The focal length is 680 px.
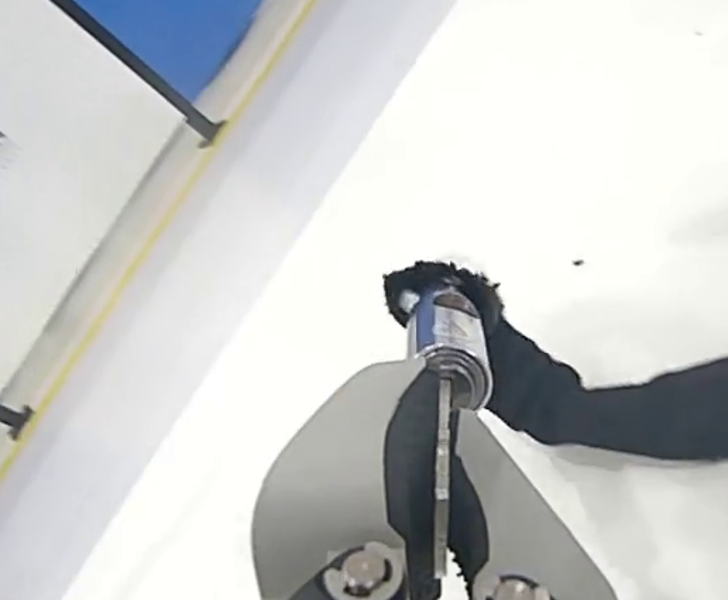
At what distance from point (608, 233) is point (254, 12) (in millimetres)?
2961

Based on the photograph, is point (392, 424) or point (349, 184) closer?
point (392, 424)

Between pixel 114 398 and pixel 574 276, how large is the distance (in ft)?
6.609

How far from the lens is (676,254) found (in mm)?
269

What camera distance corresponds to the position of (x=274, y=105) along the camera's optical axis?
2.598 metres

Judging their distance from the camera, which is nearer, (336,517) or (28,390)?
(336,517)

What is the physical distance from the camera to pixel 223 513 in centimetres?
31.8

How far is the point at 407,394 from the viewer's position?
116 millimetres

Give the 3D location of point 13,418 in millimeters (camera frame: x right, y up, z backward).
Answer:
(-1206, -409, -2407)

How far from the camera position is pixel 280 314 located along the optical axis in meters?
0.473

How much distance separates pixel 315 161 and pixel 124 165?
3.305ft

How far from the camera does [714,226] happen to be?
0.869 feet

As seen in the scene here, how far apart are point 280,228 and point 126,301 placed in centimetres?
82.4

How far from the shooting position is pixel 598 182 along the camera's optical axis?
33.0 centimetres

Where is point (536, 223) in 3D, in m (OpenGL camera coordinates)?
(0.087, 0.038, -0.343)

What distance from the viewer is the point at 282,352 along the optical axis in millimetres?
440

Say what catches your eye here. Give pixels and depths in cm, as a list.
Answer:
- key [440, 489]: 11.1 cm
- lock cylinder [449, 339]: 14.2 cm

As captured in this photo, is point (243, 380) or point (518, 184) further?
point (243, 380)
